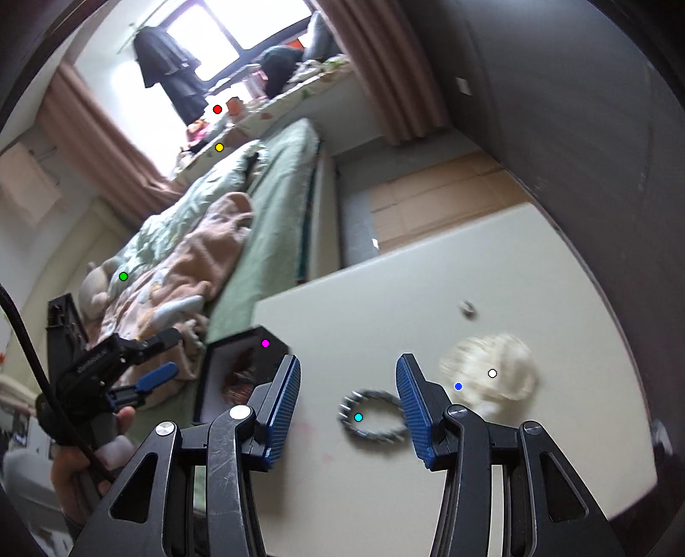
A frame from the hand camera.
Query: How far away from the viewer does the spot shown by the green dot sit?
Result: 93.7 centimetres
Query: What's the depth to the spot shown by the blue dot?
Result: 20.8 centimetres
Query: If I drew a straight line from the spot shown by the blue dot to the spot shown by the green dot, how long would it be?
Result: 140.2 centimetres
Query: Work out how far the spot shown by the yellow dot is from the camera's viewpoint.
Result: 145.2 centimetres
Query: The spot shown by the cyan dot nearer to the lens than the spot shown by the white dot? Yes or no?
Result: No
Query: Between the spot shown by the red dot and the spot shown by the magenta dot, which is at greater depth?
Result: The spot shown by the red dot
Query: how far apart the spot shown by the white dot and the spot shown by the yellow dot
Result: 193.7 centimetres
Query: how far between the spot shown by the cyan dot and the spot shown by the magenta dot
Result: 12.7 centimetres
